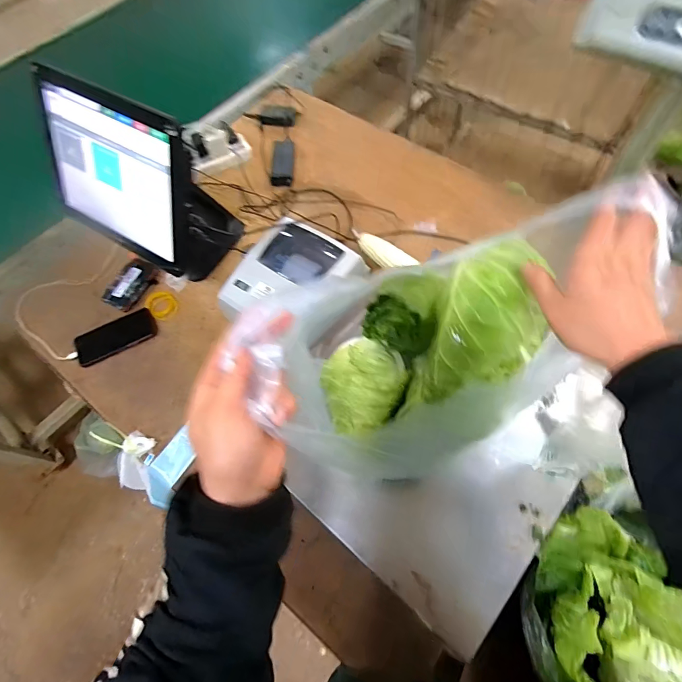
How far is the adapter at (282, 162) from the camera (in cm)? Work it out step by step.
Opposite edges: (286, 136), (281, 187)
Physical size ~ 13.2 cm
Apparent size = sqrt((286 - 281)**2 + (187 - 136)**2) = 51 px
Focal length ~ 400 px
Distance from the camera = focal length * physical size / apparent size = 400 * 13.2 / 51 = 103.5 cm
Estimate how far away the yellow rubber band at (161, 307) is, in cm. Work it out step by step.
Opposite edges: (150, 313), (173, 295)
Physical size ~ 6.6 cm
Apparent size = sqrt((173 - 150)**2 + (313 - 295)**2) = 29 px
Distance from the camera = focal length * physical size / apparent size = 400 * 6.6 / 29 = 91.0 cm
